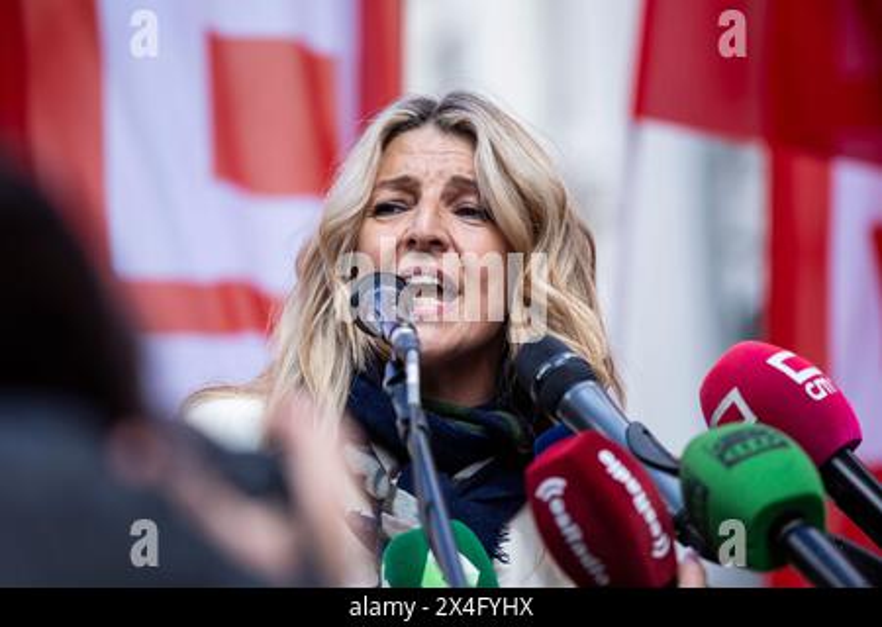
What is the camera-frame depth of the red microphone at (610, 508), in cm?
225.8
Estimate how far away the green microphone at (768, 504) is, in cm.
222.7
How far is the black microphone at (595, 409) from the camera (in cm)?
233.4
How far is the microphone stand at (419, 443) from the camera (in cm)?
228.5
